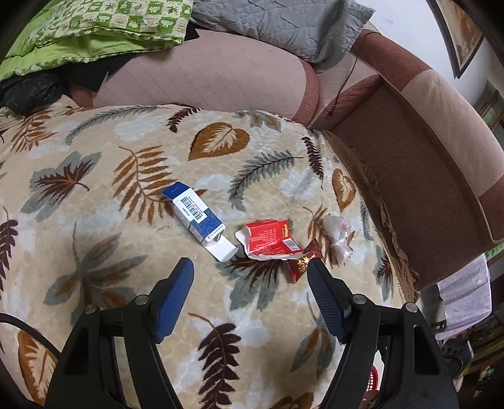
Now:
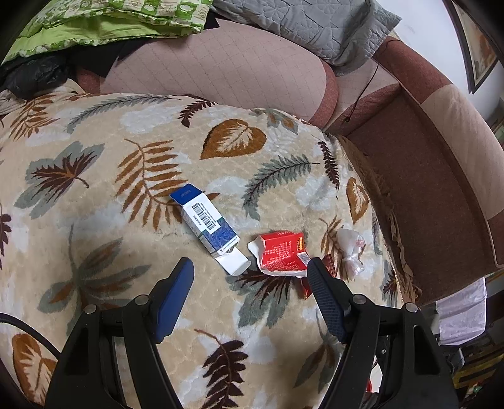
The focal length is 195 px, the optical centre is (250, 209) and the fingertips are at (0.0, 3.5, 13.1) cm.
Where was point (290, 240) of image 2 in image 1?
[275, 227]
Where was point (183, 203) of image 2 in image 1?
[173, 197]
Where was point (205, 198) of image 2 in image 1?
[193, 193]
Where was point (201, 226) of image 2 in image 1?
[190, 217]
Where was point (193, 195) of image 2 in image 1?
[182, 190]
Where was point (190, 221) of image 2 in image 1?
[180, 213]
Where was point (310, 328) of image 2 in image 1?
[301, 311]
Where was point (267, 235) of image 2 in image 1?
[253, 223]
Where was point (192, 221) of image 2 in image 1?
[182, 213]
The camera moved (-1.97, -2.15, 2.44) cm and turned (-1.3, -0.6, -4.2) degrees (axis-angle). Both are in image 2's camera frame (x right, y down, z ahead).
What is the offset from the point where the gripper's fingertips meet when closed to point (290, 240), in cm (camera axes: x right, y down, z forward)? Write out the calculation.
Same point in image 1: (275, 227)
Lens distortion: small
Corrected for the turn = (275, 227) rotated by (1.3, 0.6, 4.2) degrees = (276, 224)
Parallax in y = 224 - 240 = -16 px
Pixels from centre = 224 - 209 = 15 px
Depth = (focal length · move down - pixels from centre · move ahead) / parallax = (195 · (-2.15) - 15 · 2.44) / (-16) = (-419.25 - 36.6) / (-16) = -455.85 / (-16) = 28.5 cm
Right of the camera ≈ 6.0 cm
Down from the camera ≈ 4.7 cm
From the fingertips = (right, down, depth) - fingertips = (6.0, 4.7, 28.5) - (0.0, 3.5, 13.1) = (6.0, 1.2, 15.4) cm
Between the fingers? no
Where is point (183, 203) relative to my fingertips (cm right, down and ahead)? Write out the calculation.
Same point in image 1: (173, 197)
Lens distortion: small
Corrected for the turn = (173, 197) rotated by (1.3, 0.6, 4.2) degrees = (176, 187)
Parallax in y = 187 - 203 = -16 px
Pixels from centre = 187 - 209 = -22 px
Depth = (focal length · move down - pixels from centre · move ahead) / parallax = (195 · (-2.15) - (-22) · 2.44) / (-16) = (-419.25 - (-53.68)) / (-16) = -365.57 / (-16) = 22.8 cm
Right of the camera ≈ -8.2 cm
Down from the camera ≈ -0.8 cm
From the fingertips = (right, down, depth) - fingertips = (-8.2, -0.8, 22.8) - (0.0, 3.5, 13.1) = (-8.2, -4.3, 9.7) cm
Between the fingers? no
